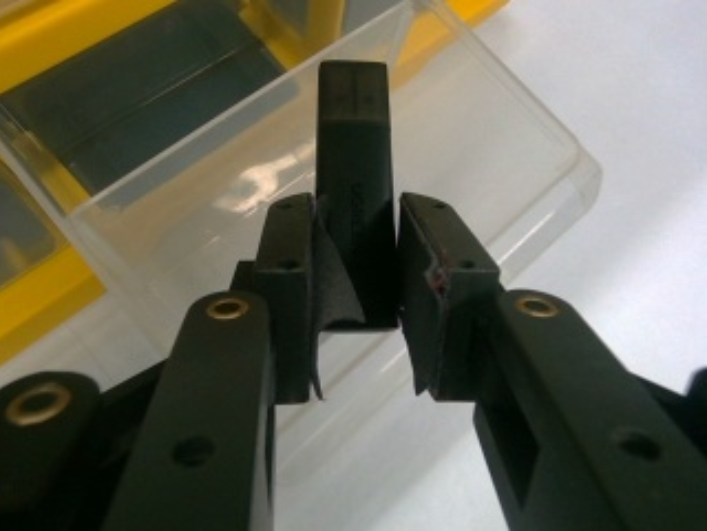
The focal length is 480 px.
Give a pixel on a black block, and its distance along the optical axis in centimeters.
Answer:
(356,167), 9.9 centimeters

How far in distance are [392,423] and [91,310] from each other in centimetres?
13.5

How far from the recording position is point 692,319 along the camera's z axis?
24.1 cm

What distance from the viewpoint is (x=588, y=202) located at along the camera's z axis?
25.2 cm

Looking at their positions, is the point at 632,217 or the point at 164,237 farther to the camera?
the point at 632,217

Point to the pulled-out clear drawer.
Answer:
[526,189]

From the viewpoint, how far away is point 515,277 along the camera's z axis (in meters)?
0.233

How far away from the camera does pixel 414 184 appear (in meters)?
0.239

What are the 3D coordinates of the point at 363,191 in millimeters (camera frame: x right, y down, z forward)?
(2, -15, 99)

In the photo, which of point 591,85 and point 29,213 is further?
point 591,85

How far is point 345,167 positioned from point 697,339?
0.739 feet

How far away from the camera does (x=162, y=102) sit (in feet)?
0.709

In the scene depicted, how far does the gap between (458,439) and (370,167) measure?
0.484 ft

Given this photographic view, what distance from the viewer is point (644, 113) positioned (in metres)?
0.276

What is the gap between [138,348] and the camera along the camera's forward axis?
19.4cm

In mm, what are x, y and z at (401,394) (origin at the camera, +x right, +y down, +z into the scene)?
(20, 56, 207)

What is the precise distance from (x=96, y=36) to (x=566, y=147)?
231 millimetres

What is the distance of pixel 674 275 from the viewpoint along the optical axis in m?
0.247
